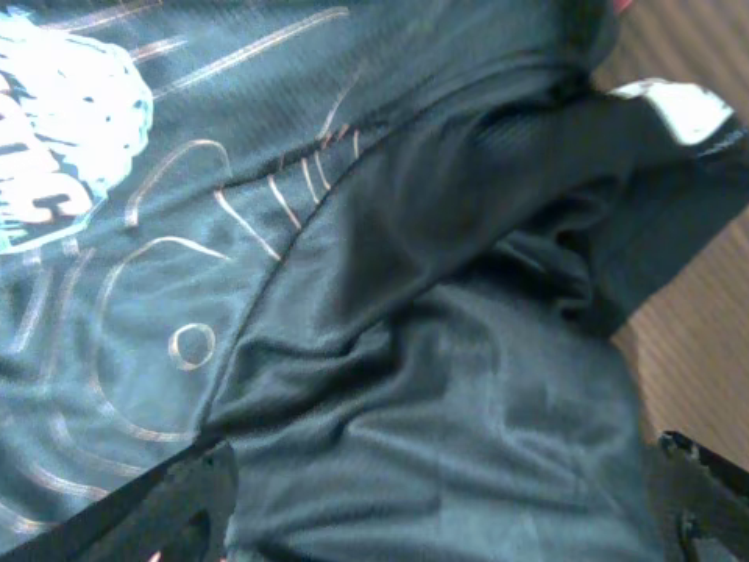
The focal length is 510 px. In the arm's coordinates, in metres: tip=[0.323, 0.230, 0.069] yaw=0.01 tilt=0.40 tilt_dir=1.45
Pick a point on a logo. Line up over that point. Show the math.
Logo: pixel (44, 92)
Going straight down, the gripper lands at: (427, 375)
Gap right in the picture ≈ -0.107 m
Gap up in the picture ≈ 0.083 m
Picture right, in the arm's axes = (cos(yaw), sin(yaw)) = (cos(0.01), sin(0.01)) = (1.000, 0.010)
Picture up, in the arm's axes = (-sin(yaw), cos(yaw)) = (-0.010, 1.000)
Move = gap right × picture right + gap up × picture up = -0.107 × (1.000, 0.010) + 0.083 × (-0.010, 1.000) = (-0.108, 0.082) m
New position = tip + move = (0.323, 0.230) + (-0.108, 0.082) = (0.215, 0.312) m
Distance to move = √((-0.108)² + 0.082²) = 0.136 m
Lined up to begin with (within 0.02 m)? 0.136 ≥ 0.02, so no
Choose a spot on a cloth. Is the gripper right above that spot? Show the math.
Cloth: pixel (315, 217)
Going straight down, the gripper lands at: (427, 375)
Gap right in the picture ≈ -0.033 m
Gap up in the picture ≈ 0.049 m
Picture right, in the arm's axes = (cos(yaw), sin(yaw)) = (cos(0.01), sin(0.01)) = (1.000, 0.010)
Picture up, in the arm's axes = (-sin(yaw), cos(yaw)) = (-0.010, 1.000)
Move = gap right × picture right + gap up × picture up = -0.033 × (1.000, 0.010) + 0.049 × (-0.010, 1.000) = (-0.033, 0.049) m
New position = tip + move = (0.323, 0.230) + (-0.033, 0.049) = (0.290, 0.279) m
Distance to move = √((-0.033)² + 0.049²) = 0.059 m
Lined up (within 0.02 m)? 0.059 ≥ 0.02, so no
